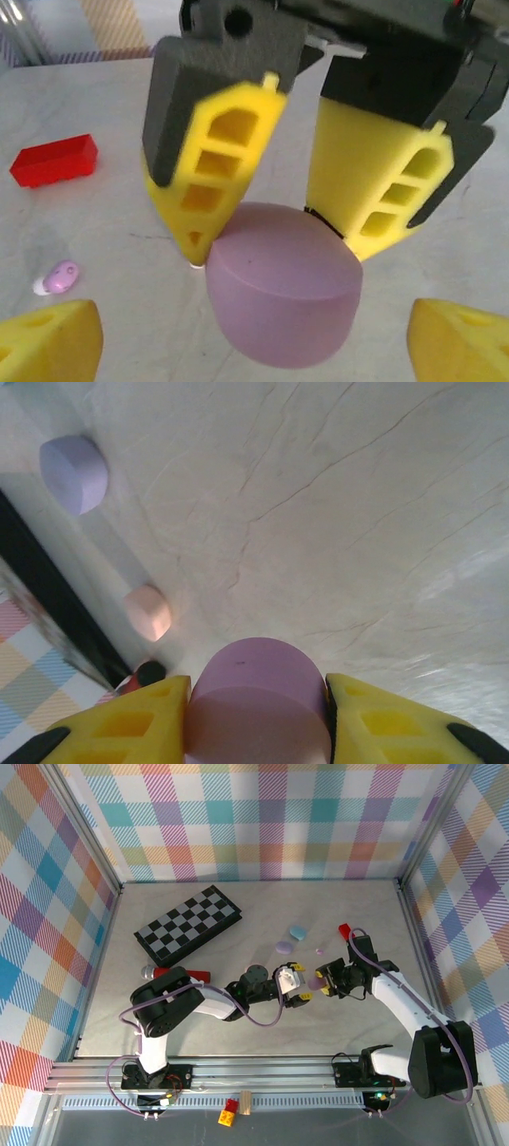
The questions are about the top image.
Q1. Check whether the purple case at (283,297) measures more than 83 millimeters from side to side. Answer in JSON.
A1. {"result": false}

